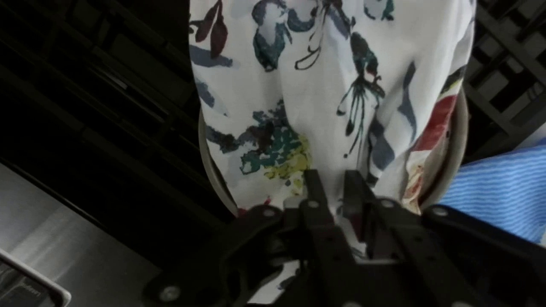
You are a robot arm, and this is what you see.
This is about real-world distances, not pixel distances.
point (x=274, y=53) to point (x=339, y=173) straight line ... 72 millimetres.
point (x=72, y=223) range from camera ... 290 millimetres.
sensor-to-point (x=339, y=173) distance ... 166 millimetres.
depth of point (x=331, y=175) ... 167 millimetres.
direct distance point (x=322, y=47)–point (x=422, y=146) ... 73 millimetres.
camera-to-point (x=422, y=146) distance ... 164 millimetres.
